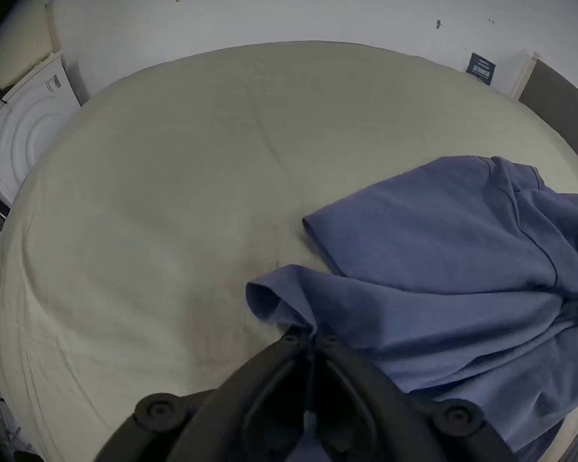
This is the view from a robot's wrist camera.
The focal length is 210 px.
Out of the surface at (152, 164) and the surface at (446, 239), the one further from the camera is the surface at (152, 164).
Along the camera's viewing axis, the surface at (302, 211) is 154 mm out.
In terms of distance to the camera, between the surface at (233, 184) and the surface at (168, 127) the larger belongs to the surface at (168, 127).
